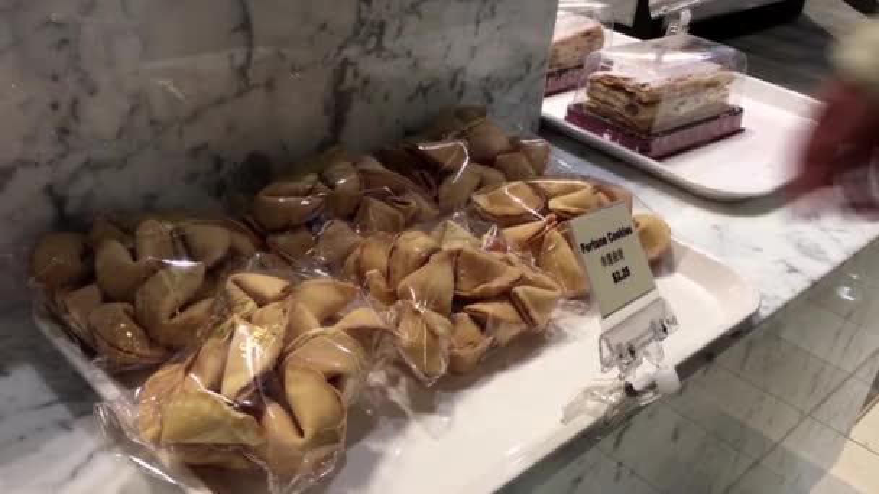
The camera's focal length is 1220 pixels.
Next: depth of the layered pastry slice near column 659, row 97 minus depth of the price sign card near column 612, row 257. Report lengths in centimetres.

About 28.9 cm further away.

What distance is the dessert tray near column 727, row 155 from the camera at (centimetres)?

Roughly 110.0 cm from the viewpoint.

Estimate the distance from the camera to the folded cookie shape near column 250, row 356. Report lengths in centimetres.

Roughly 70.4 cm from the viewpoint.

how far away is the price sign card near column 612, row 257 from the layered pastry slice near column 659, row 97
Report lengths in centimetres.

About 33.0 cm, straight-line.

